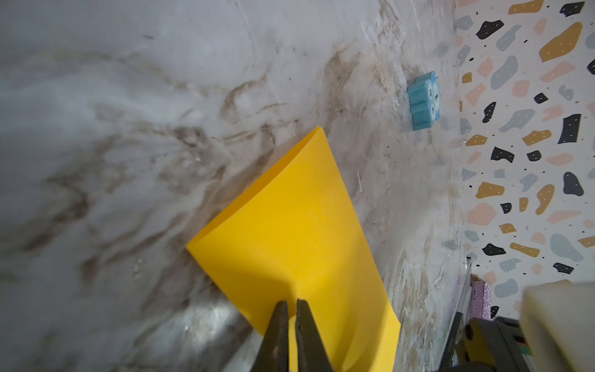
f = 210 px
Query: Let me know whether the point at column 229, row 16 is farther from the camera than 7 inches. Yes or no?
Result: no
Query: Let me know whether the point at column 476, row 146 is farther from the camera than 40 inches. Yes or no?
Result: no
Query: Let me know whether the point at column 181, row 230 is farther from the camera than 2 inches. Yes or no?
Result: yes
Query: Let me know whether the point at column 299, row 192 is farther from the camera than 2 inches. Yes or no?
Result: yes
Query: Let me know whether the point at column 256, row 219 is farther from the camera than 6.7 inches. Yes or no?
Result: no
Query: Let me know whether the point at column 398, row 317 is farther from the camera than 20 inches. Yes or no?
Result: no
